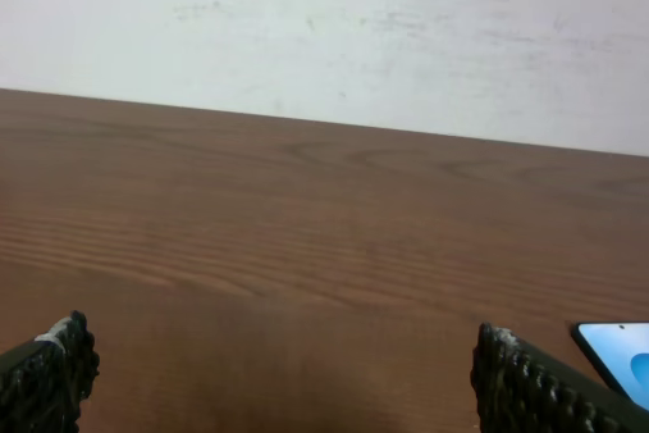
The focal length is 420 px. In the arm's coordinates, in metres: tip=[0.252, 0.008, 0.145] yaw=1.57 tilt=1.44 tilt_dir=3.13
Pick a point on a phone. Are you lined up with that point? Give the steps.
Phone: pixel (638, 354)
Going straight down, the gripper lands: below the picture
Offset right in the picture: about 0.257 m
Offset up in the picture: about 0.122 m
Picture right, in the arm's axes = (cos(yaw), sin(yaw)) = (cos(1.57), sin(1.57)) = (0.001, 1.000)
Picture up, in the arm's axes = (-sin(yaw), cos(yaw)) = (-1.000, 0.001)
Move = offset right * picture right + offset up * picture up = 0.257 * (0.001, 1.000) + 0.122 * (-1.000, 0.001) = (-0.122, 0.257) m
Target = tip + move = (0.252, 0.008) + (-0.122, 0.257) = (0.130, 0.265) m
Distance to move = sqrt((-0.122)^2 + 0.257^2) = 0.284 m
Lined up (within 0.02 m)? 0.284 >= 0.02, so no
